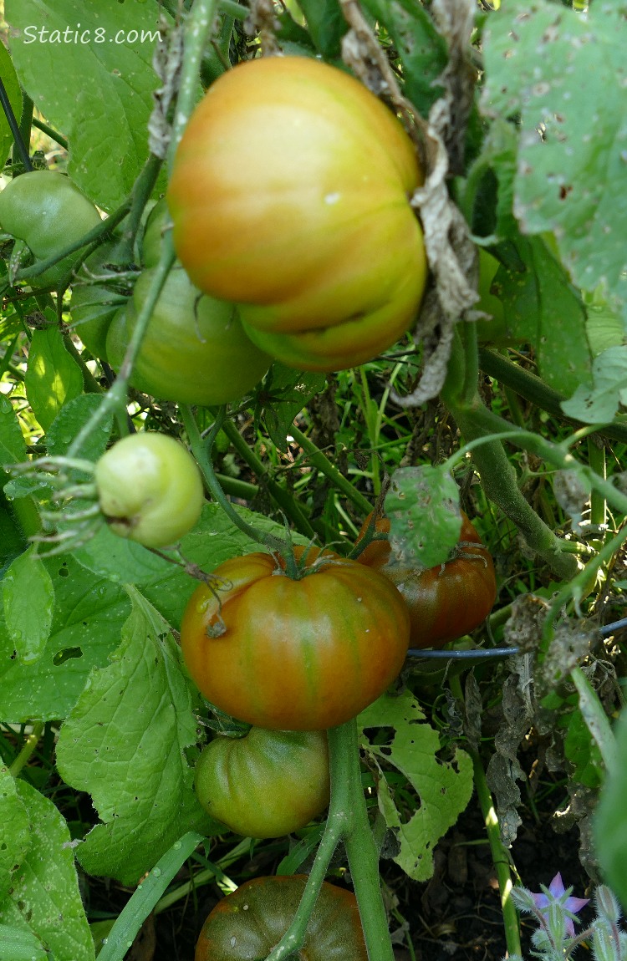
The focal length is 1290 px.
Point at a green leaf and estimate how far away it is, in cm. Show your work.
Position in the image: (138, 749)
Endpoints: (126, 882), (140, 597)
Size in the image = √((140 − 126)² + (882 − 597)²) = 285 px
True size ≈ 13.2 cm
Depth = focal length × true size ÷ size in the image = 1290 × 13.2 ÷ 285 = 59.7 cm
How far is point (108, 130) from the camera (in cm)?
56.4
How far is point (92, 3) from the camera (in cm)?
57.6
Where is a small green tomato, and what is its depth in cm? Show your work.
Position in the image: (149, 489)
Endpoints: (126, 437), (173, 543)
Size in the image = √((173 − 126)² + (543 − 437)²) = 116 px
True size ≈ 3.6 cm
Depth = focal length × true size ÷ size in the image = 1290 × 3.6 ÷ 116 = 40.0 cm
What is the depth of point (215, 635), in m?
0.531
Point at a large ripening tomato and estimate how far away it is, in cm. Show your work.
Position in the image: (300, 210)
Endpoints: (245, 63), (358, 363)
Size in the image = √((358 − 245)² + (363 − 63)²) = 321 px
True size ≈ 9.8 cm
Depth = focal length × true size ÷ size in the image = 1290 × 9.8 ÷ 321 = 39.4 cm
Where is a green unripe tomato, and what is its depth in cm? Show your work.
Position in the image: (187, 346)
Endpoints: (122, 309), (257, 383)
Size in the image = √((257 − 122)² + (383 − 309)²) = 154 px
True size ≈ 5.4 cm
Depth = focal length × true size ÷ size in the image = 1290 × 5.4 ÷ 154 = 45.2 cm
